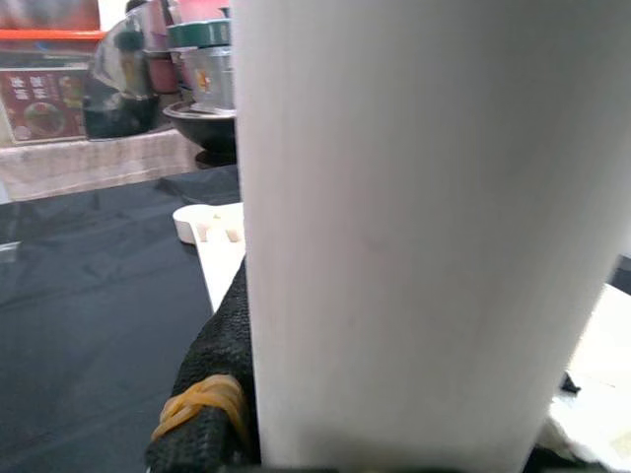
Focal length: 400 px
### Give me the depth of the leg at (393, 226).
4.8 cm

### If you measured straight from point (126, 212) to the leg at (393, 226) with a ruler, what would you get?
62.6 cm

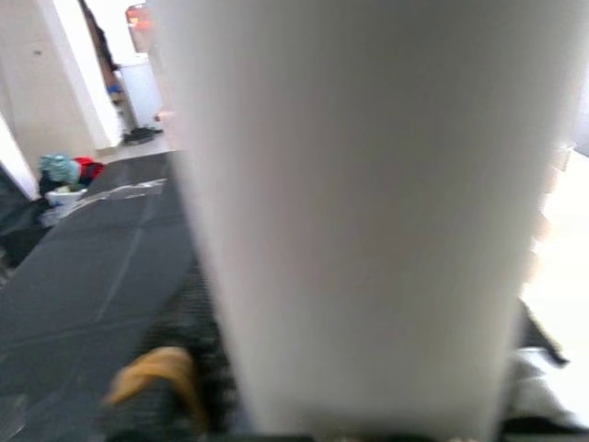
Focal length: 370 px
### Give me the depth of the leg at (367, 211).
4.9 cm

### If you measured straight from point (404, 104) to the leg at (367, 211) with a ruler, what would you get?
1.4 cm

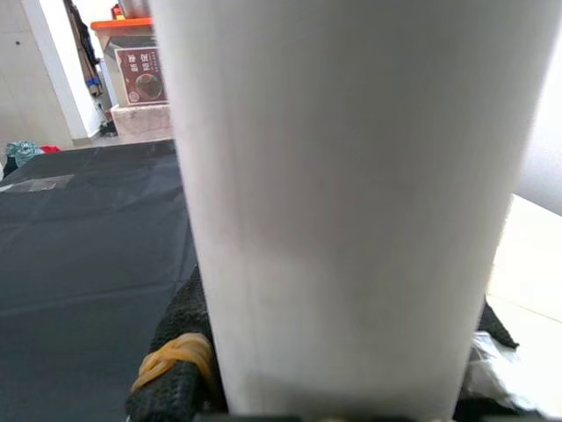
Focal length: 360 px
### Give me the depth of the leg at (352, 193).
4.7 cm

### If you measured straight from point (48, 251) to the leg at (352, 193) with a ruler, what would you get?
48.1 cm

